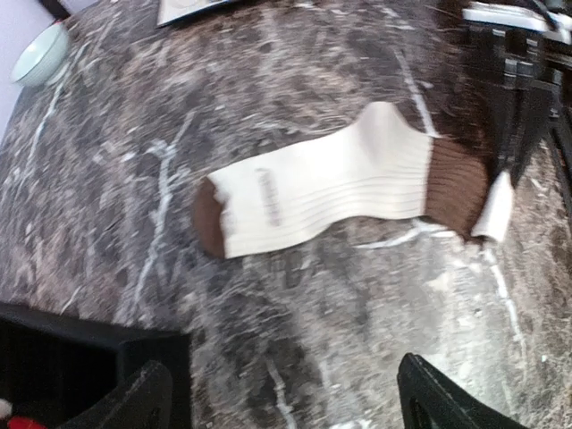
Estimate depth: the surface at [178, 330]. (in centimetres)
I'd say 21 centimetres.
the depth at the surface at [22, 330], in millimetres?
Around 188 millimetres.
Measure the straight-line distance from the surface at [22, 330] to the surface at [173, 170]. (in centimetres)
Roughly 20 centimetres in a straight line.
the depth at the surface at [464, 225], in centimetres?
About 19 centimetres from the camera.
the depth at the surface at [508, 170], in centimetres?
It's about 17 centimetres away.
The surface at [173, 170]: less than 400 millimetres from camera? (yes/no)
yes
